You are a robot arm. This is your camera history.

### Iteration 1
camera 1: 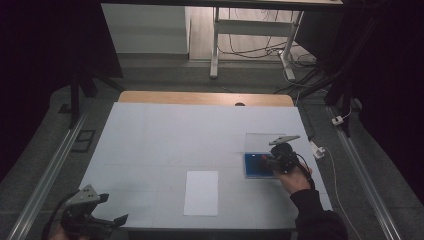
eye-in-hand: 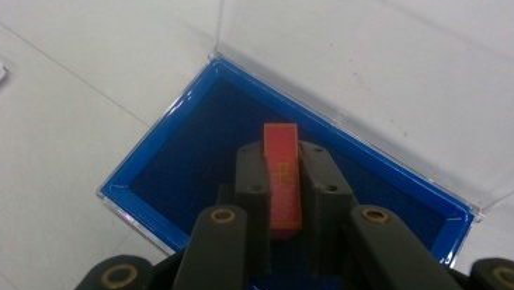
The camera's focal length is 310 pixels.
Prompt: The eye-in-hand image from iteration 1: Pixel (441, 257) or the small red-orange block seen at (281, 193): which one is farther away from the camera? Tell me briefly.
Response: Farther: pixel (441, 257)


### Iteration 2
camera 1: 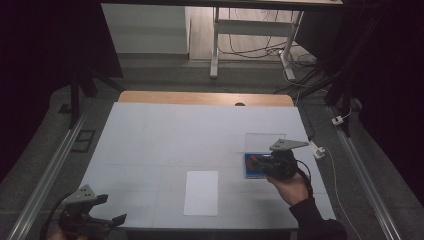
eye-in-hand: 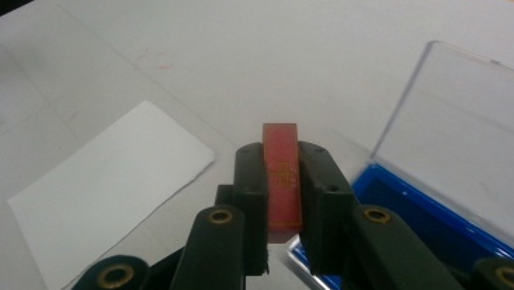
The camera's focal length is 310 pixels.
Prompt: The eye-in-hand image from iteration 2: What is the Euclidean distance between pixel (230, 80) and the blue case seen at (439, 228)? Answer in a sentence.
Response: They're about 21.1 cm apart.

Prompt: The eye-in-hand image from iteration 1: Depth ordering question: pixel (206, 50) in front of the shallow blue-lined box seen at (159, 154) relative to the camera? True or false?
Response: false

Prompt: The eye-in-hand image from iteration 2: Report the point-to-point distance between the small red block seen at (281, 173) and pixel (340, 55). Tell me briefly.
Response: Looks like 23.6 cm.

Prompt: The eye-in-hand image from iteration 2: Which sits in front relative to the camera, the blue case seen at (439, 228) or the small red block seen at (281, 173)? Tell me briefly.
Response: The small red block, by the look of it.

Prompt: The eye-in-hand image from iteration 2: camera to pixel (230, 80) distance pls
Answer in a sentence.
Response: The depth is 29.7 cm.

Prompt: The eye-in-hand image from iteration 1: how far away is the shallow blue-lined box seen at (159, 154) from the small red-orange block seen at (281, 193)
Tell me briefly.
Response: Approximately 6.7 cm.

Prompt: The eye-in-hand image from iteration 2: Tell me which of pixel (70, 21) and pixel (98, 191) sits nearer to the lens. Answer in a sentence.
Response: Pixel (98, 191) is closer to the camera.

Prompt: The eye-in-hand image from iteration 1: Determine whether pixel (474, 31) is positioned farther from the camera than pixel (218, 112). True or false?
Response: true

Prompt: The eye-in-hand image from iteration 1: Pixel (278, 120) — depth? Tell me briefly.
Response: 14.1 cm.

